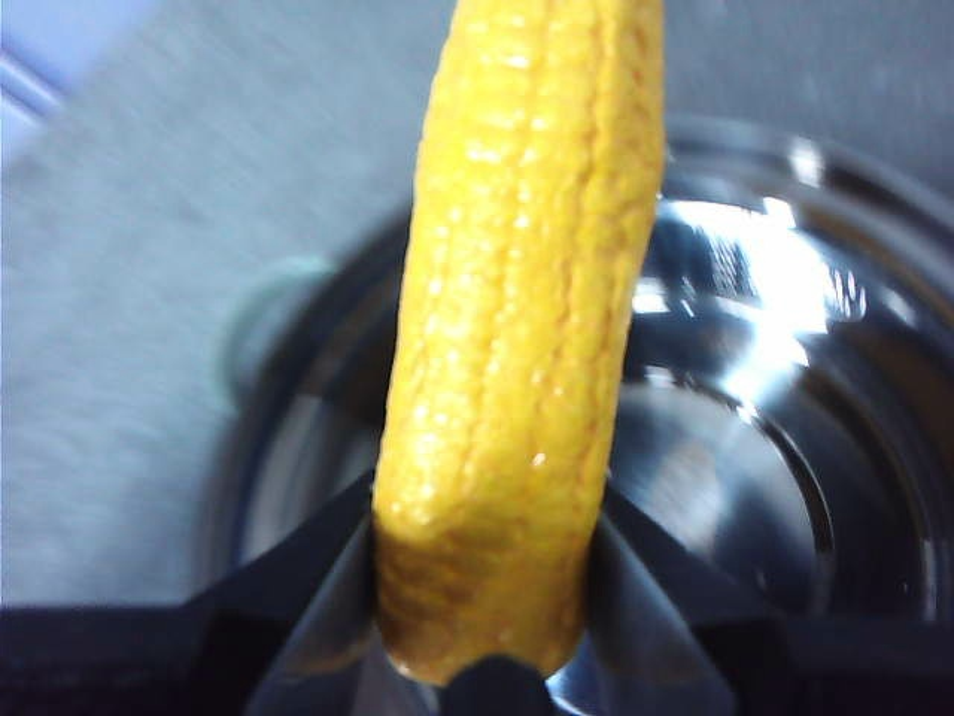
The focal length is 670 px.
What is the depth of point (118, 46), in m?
0.563
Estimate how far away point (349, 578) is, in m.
0.087
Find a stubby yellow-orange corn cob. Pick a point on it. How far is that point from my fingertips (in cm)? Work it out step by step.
Where the fingertips would meet: at (488, 485), depth ≈ 13.4 cm
Stubby yellow-orange corn cob: at (541, 155), depth ≈ 9.2 cm
Ahead = object depth - fingertip depth = 9.2 - 13.4 = -4.2 cm
Right of the fingertips ≈ 0.7 cm
Down from the fingertips ≈ -5.3 cm
Total distance = sqrt(ahead^2 + right^2 + down^2) = sqrt((-4.2)^2 + 0.7^2 + (-5.3)^2) = 6.8 cm
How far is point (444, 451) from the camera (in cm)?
9.3
